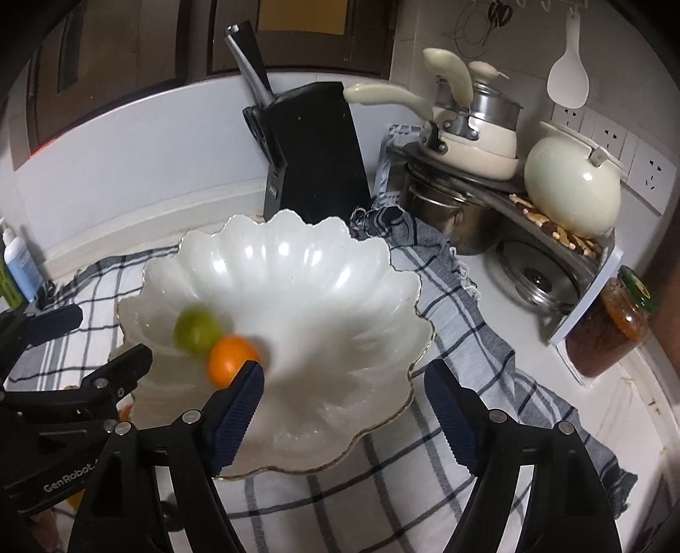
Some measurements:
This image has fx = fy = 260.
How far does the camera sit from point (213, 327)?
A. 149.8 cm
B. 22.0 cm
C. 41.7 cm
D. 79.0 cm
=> B
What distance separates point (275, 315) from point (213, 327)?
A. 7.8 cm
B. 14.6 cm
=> A
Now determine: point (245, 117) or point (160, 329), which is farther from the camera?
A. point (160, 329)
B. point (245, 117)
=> B
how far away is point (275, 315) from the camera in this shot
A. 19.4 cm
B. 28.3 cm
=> B
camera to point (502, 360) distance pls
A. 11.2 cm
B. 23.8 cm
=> B
